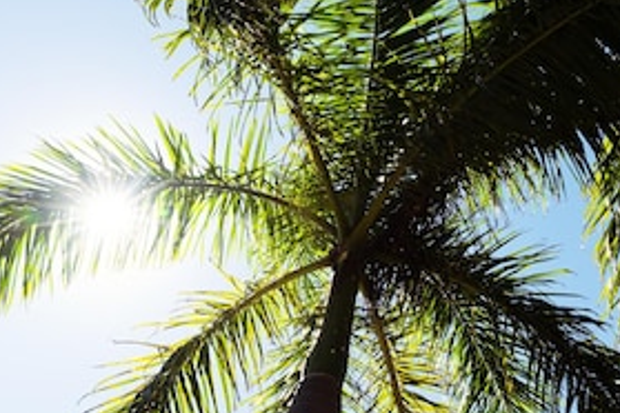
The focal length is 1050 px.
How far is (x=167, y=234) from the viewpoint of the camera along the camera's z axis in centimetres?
867

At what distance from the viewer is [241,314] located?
878 cm

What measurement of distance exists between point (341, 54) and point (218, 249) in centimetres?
210

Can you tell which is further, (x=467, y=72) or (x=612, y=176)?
(x=612, y=176)

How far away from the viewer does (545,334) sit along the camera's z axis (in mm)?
8124

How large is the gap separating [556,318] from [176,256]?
3.11 m

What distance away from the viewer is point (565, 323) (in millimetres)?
8111

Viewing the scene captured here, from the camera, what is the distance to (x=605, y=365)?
26.0ft

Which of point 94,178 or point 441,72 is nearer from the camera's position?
point 441,72

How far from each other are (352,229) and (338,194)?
0.33m

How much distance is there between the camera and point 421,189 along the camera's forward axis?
7617mm

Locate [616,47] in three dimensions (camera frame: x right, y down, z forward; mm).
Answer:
(1785, -929, 5949)

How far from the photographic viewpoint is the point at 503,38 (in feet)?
20.7

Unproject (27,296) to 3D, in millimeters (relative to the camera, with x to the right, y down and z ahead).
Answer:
(-2216, 713, 8644)

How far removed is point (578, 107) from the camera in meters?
6.30

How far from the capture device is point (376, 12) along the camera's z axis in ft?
25.9

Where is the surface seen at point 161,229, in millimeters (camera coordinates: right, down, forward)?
(-1182, 187, 8624)

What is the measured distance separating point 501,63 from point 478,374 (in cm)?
361

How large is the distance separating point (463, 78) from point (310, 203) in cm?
236

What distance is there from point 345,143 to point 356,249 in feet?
2.76

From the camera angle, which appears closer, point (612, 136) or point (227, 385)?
point (612, 136)
